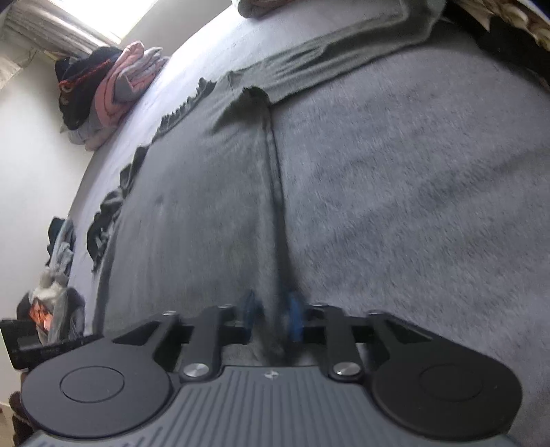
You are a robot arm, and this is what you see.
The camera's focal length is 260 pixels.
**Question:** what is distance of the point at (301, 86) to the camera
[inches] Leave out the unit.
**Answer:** 9.5

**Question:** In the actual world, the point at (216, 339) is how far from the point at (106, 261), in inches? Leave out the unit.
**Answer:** 17.3

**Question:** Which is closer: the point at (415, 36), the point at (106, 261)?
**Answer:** point at (415, 36)

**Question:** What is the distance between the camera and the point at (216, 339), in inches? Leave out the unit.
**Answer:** 2.9

